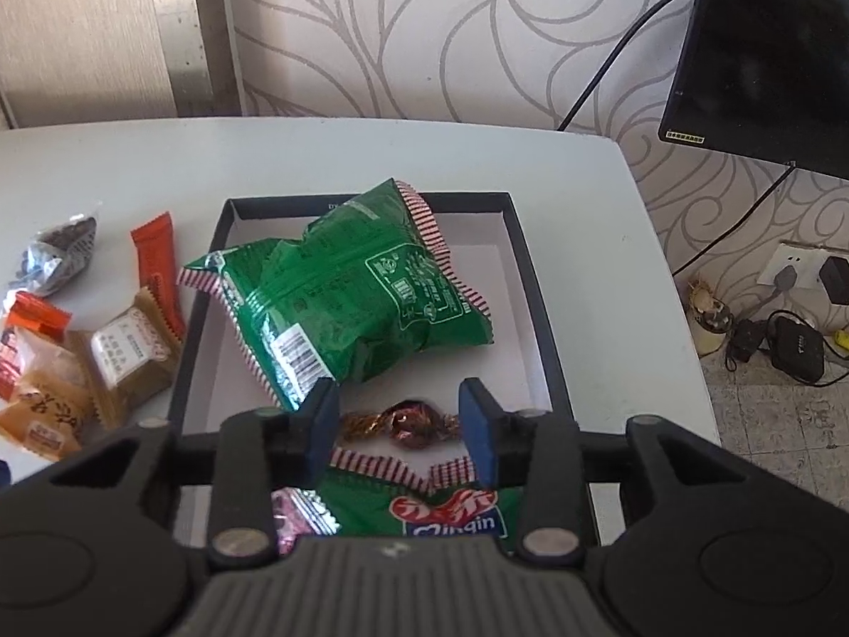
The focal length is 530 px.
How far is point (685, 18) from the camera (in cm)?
41.7
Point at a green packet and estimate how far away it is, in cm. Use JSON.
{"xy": [367, 290], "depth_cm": 21.6}
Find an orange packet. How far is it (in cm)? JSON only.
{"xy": [154, 243], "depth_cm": 30.7}
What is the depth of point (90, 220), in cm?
30.3
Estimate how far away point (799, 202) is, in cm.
54.0
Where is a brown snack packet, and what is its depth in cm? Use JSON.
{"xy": [130, 358], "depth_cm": 22.8}
